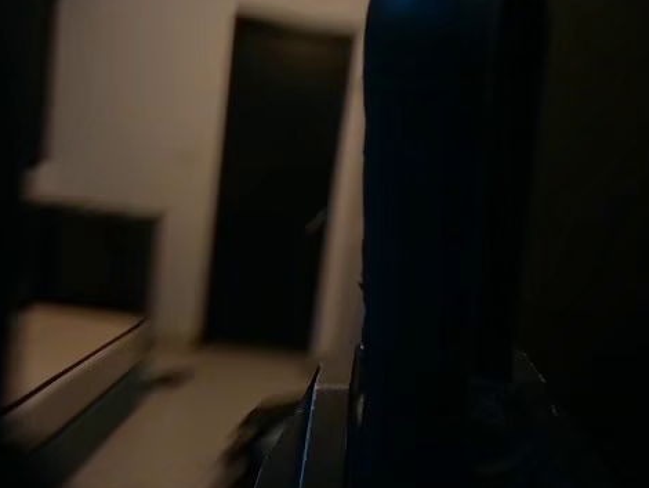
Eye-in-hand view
3D distance between the surface at (341, 430) and the surface at (289, 473): 0.9 centimeters
range the surface at (307, 466) to the surface at (568, 432): 3.4 centimeters
the surface at (490, 400) z distance from camera: 7.0 centimeters
distance from the surface at (490, 400) to the surface at (334, 391): 2.3 centimeters
the surface at (568, 432) range from camera: 7.0 centimeters
depth to the surface at (334, 391): 8.1 centimeters
